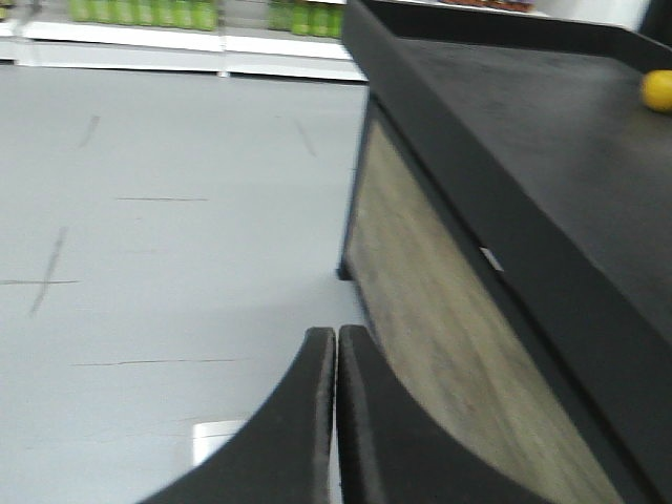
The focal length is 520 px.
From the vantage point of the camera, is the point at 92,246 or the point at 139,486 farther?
the point at 92,246

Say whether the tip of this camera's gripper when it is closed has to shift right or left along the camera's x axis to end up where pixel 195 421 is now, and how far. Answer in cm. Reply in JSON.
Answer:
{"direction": "left", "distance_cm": 29.9}

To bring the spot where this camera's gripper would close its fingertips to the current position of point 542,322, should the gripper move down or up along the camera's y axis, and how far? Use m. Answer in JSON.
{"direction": "down", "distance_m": 0.055}

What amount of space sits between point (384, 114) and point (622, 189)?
529 millimetres

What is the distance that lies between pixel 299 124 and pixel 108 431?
1.658m

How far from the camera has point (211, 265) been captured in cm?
155.9

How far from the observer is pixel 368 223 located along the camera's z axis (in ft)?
4.175

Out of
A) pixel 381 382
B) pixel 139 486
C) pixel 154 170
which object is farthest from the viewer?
pixel 154 170

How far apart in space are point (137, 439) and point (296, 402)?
114.0 centimetres

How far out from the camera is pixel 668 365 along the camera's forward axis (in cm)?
37.3

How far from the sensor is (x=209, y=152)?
81.09 inches

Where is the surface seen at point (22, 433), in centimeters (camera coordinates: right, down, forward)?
(-63.4, 40.2, 106.9)

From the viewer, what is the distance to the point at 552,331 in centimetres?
49.7

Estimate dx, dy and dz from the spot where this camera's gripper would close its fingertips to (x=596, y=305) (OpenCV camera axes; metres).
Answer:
(0.220, 0.028, 0.318)

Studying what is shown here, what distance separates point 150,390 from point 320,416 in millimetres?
1222

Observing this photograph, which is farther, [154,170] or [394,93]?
[154,170]

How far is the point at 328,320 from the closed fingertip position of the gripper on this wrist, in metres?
1.310

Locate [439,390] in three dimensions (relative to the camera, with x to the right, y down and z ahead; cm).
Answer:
(18.2, 26.6, 90.0)

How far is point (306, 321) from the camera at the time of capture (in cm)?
140.2

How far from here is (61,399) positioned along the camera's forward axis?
1.145 m

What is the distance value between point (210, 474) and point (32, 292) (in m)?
1.524

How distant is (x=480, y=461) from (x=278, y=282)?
1.455 m

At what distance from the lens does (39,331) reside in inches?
50.51

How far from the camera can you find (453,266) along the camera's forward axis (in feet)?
2.745

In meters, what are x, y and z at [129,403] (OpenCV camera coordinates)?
(-0.453, 0.372, 1.162)

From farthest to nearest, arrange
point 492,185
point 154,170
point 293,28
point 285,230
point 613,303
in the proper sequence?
point 293,28, point 154,170, point 285,230, point 492,185, point 613,303

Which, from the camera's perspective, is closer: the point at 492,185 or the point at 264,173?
the point at 492,185
